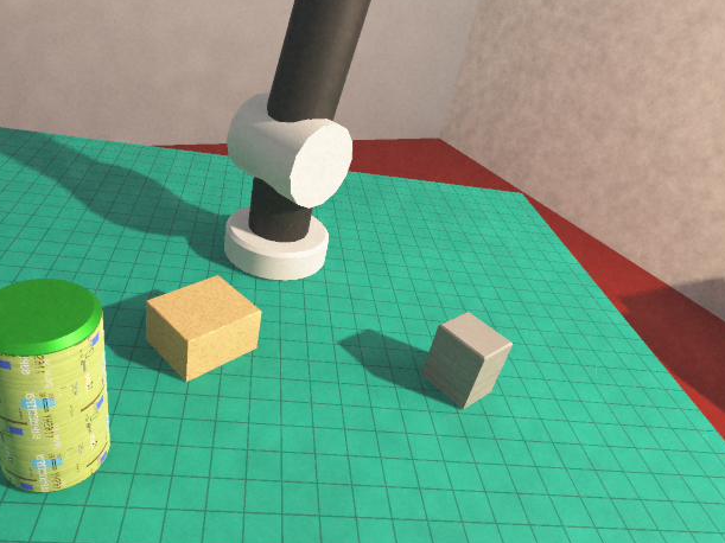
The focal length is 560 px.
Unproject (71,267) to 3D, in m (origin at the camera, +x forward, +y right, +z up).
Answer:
(0.524, -0.282, 0.004)

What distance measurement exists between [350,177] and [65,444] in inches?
23.45

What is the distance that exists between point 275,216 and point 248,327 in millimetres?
141

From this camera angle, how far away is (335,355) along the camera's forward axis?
19.75 inches

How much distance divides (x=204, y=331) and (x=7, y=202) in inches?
13.48

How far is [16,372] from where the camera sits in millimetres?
277

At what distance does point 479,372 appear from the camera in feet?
1.50

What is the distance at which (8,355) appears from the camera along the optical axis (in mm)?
270

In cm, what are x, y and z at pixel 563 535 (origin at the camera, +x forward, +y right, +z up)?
(39.9, 13.6, -18.0)

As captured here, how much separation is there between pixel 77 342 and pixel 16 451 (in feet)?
0.28

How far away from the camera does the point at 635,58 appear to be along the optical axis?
2.57m

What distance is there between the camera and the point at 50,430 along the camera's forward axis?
0.30 m

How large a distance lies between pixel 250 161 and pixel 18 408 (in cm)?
31.4

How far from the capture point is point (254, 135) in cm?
52.3

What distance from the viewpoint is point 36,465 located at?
0.32 m

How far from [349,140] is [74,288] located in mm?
309

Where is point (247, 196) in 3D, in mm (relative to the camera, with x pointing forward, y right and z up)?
(722, -150, 98)

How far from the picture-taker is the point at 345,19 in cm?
48.4
